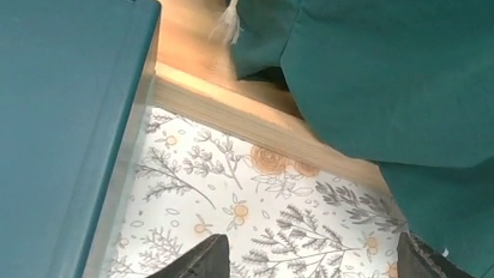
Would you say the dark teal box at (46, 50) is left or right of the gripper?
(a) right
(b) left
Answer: b
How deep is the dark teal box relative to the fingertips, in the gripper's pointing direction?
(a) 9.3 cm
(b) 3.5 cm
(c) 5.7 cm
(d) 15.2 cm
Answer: d
